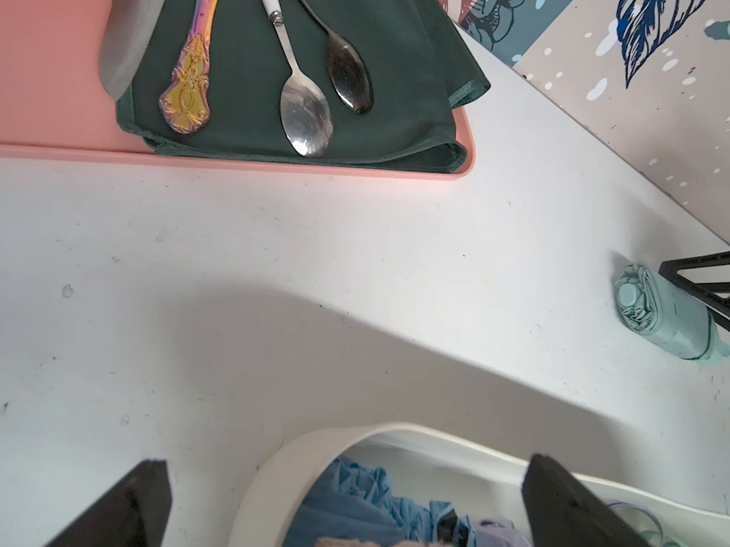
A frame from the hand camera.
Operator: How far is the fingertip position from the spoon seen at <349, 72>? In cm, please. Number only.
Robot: 25
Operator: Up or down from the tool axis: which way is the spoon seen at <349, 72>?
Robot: up
